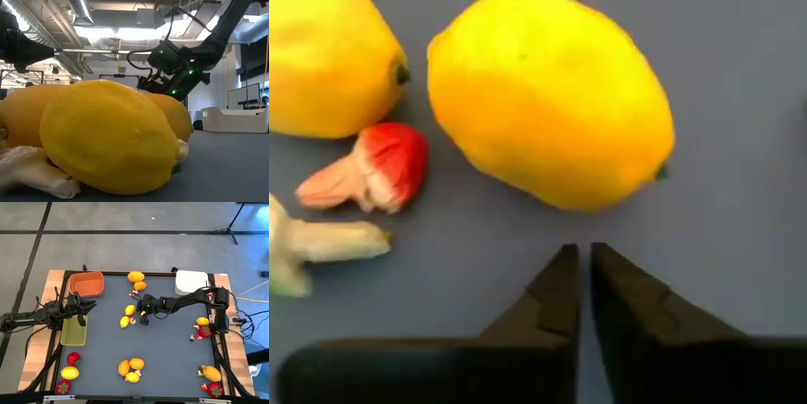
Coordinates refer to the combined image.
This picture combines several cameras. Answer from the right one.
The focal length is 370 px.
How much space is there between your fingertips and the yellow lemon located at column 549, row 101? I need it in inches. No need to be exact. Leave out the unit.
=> 2
